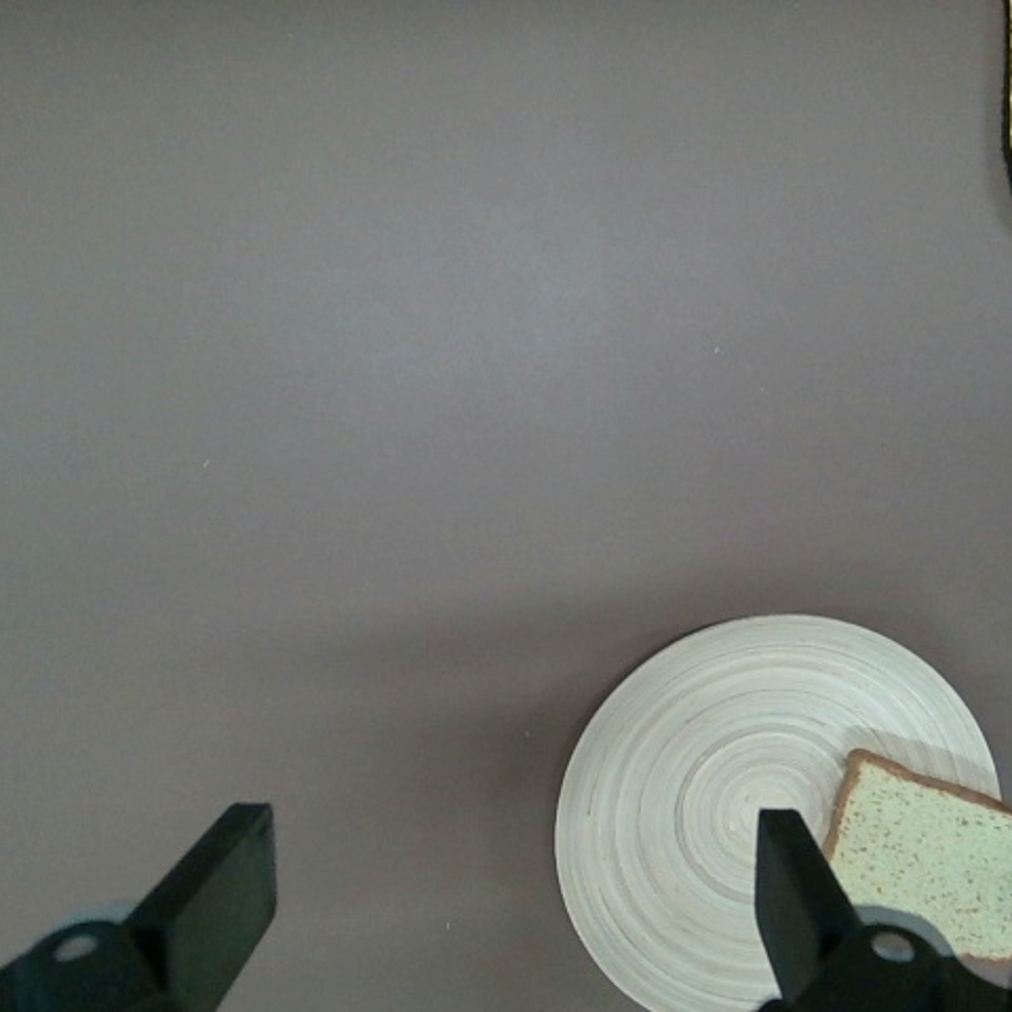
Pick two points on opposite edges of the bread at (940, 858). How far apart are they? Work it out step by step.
Actual size ≈ 9.1 cm
Opposite edges: (918, 914), (968, 789)
Size in the image = √((968 − 918)² + (914 − 789)²) = 135 px
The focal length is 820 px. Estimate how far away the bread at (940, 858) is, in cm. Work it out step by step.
Distance = focal length × actual size / size in the image = 820 × 9.1 / 135 = 55.3 cm
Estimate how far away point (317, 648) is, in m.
0.549
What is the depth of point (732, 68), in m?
0.518
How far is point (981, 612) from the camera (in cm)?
56.5
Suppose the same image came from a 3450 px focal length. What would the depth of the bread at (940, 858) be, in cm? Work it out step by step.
Distance = focal length × actual size / size in the image = 3450 × 9.1 / 135 = 232.6 cm
